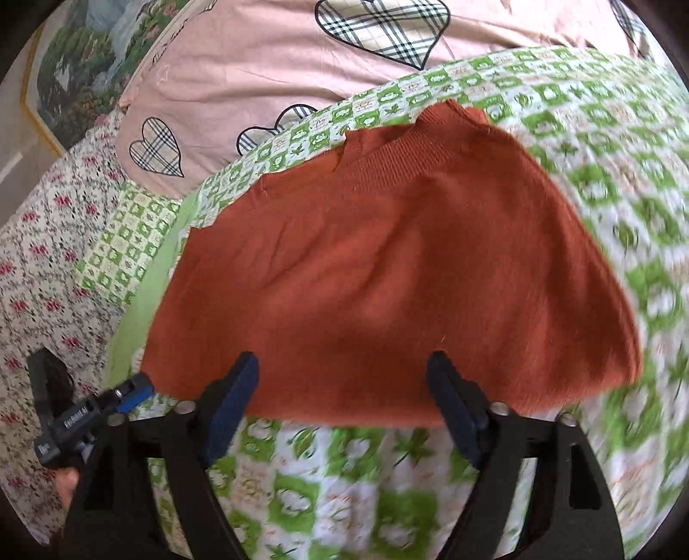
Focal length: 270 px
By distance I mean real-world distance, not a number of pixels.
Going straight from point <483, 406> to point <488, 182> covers 6.1 inches.
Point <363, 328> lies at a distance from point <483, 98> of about 11.2 inches.
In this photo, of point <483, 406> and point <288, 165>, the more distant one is point <288, 165>.
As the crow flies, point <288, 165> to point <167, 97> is 14.1 inches.
